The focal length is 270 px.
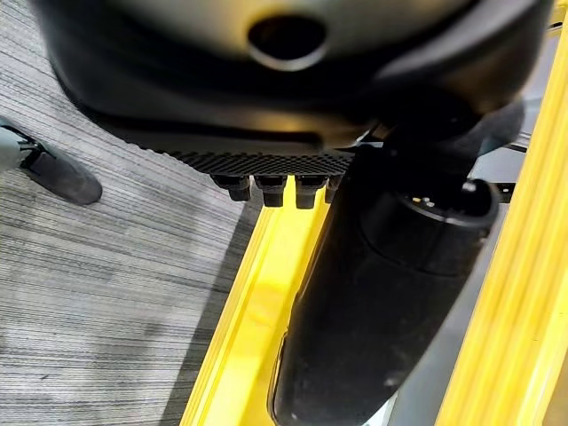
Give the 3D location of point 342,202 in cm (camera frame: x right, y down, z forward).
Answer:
(1.1, -0.5, 6.7)

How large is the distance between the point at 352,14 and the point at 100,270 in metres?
0.630

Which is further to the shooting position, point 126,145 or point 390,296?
point 126,145

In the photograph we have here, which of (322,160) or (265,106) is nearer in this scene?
(265,106)

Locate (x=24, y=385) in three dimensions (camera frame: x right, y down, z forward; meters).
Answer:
(-0.497, 0.293, 0.478)

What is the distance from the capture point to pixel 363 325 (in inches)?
2.91

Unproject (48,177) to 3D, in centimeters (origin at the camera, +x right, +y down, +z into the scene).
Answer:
(-41.7, -7.8, 44.8)

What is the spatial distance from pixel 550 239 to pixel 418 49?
0.820 ft

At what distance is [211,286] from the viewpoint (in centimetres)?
66.2

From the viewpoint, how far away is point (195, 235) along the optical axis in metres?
0.617

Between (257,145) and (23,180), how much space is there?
580 millimetres

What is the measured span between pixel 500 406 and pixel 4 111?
71.8cm

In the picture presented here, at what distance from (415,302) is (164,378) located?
2.434 feet

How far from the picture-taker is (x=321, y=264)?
0.240ft

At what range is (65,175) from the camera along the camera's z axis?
0.459m

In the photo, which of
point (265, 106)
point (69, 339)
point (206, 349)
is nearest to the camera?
point (265, 106)

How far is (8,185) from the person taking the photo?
428 millimetres

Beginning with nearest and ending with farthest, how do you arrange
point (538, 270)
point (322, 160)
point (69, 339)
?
point (322, 160) → point (538, 270) → point (69, 339)

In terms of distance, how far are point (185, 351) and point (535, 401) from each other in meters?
0.659

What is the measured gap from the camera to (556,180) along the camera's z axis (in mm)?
223

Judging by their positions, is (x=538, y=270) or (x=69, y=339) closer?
(x=538, y=270)

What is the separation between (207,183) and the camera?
2.006 ft

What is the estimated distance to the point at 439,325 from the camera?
0.073 metres
